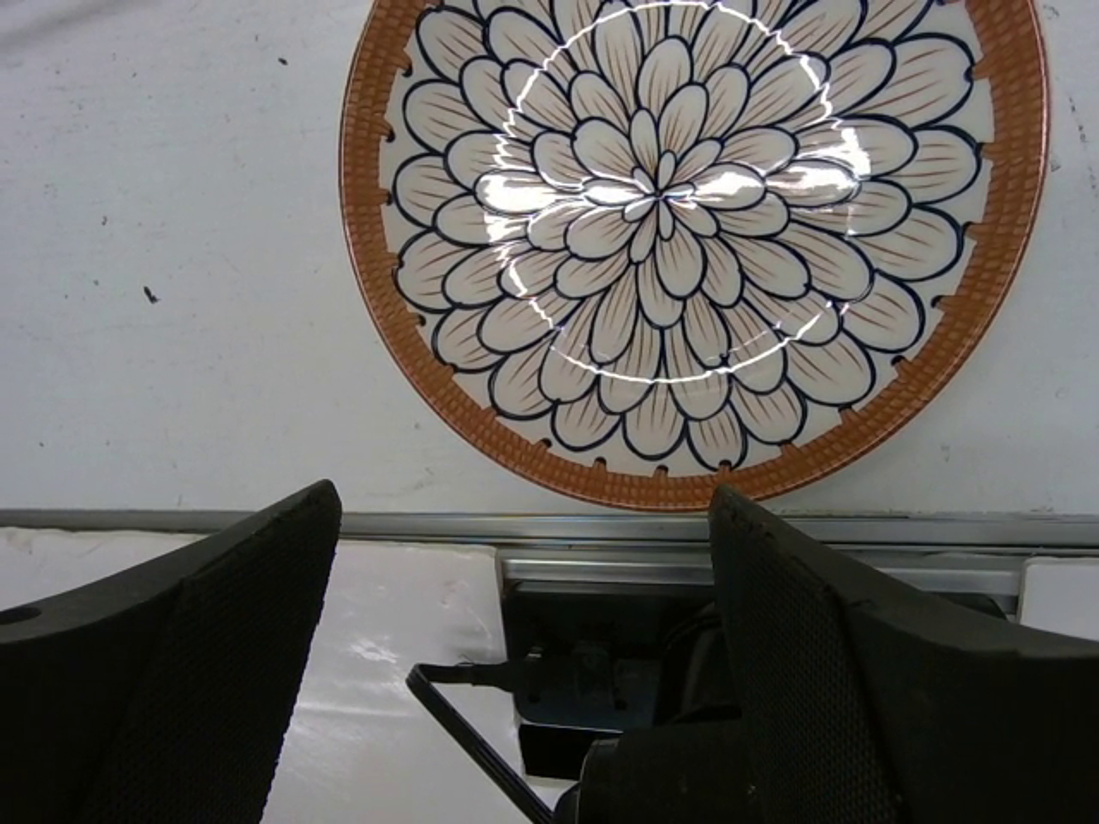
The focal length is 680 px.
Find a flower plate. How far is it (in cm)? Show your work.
Position in the image: (661, 225)
Opposite edges: (352, 255), (1020, 255)
Apparent size = 1020 − 352 = 668 px
Physical size ≈ 20.8 cm
Depth = focal length × physical size ÷ apparent size = 680 × 20.8 ÷ 668 = 21.2 cm
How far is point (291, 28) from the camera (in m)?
0.26
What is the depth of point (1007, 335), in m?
0.23
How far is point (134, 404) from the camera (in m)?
0.33
